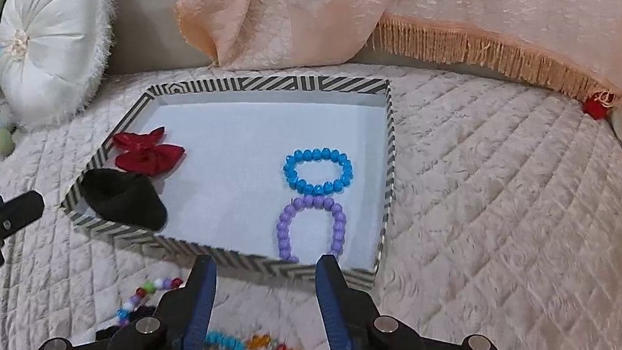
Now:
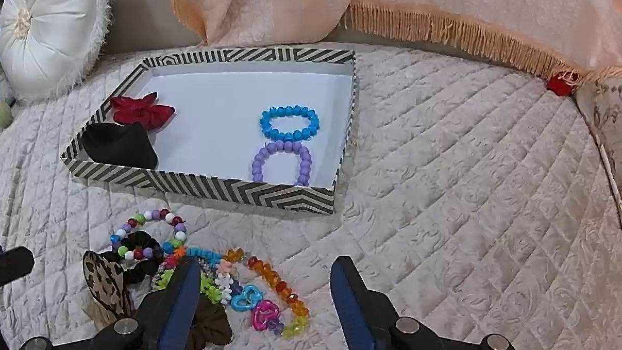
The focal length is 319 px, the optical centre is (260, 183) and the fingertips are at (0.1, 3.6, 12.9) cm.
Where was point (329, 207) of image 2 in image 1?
[369, 285]
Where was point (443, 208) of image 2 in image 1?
[491, 275]
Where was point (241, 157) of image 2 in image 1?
[263, 218]
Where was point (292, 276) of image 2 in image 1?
out of view
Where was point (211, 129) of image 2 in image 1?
[227, 177]
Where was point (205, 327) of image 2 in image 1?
out of view
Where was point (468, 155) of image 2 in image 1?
[515, 207]
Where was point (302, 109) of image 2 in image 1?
[332, 152]
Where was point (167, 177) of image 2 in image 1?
[178, 244]
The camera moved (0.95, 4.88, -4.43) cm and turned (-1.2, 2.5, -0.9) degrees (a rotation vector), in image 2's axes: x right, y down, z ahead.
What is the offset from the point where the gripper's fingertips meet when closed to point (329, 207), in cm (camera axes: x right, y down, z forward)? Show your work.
In image 1: (369, 285)
Lens distortion: too large to triangulate
Depth ≈ 25.6 cm
Right of the camera ≈ 5.7 cm
Down from the camera ≈ 1.9 cm
Offset = (right, down, depth) - fingertips = (5.7, 1.9, 25.6) - (0.1, 3.6, 12.9) = (5.6, -1.7, 12.7) cm
Between the fingers? no
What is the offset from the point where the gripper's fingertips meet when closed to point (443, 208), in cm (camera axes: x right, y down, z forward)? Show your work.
In image 1: (491, 275)
Lens distortion: too large to triangulate
Depth ≈ 24.7 cm
Right of the camera ≈ 16.1 cm
Down from the camera ≈ 2.2 cm
Offset = (right, down, depth) - fingertips = (16.1, 2.2, 24.7) - (0.1, 3.6, 12.9) = (16.0, -1.4, 11.8) cm
Between the fingers? no
